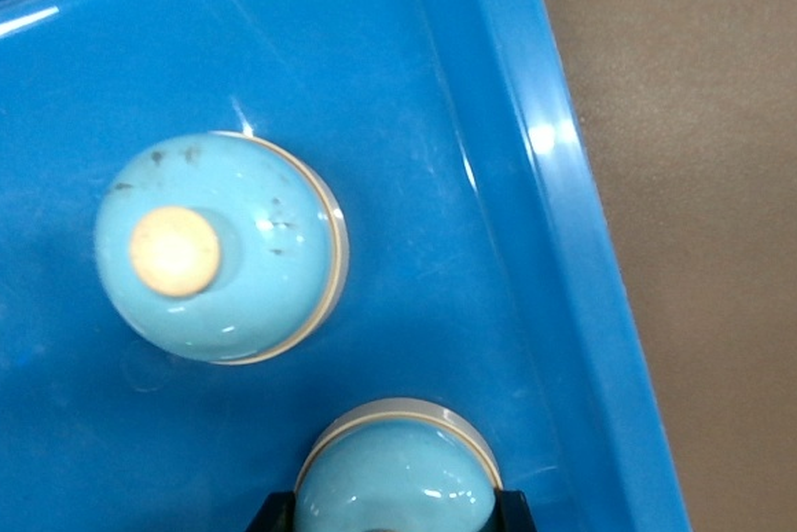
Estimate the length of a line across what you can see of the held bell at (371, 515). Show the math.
True span ≈ 5.3 cm
Edge pixels: (296, 512), (497, 522)
Apparent span = √((497 − 296)² + (522 − 512)²) = 201 px
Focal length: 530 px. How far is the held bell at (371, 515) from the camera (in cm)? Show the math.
Distance from the camera = focal length × true span ÷ apparent span = 530 × 5.3 ÷ 201 = 14.0 cm
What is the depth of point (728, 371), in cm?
16.9
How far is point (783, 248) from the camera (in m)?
0.16
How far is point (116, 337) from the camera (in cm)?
16.3
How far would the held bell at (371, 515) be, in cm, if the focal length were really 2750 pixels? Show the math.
Distance from the camera = focal length × true span ÷ apparent span = 2750 × 5.3 ÷ 201 = 72.5 cm
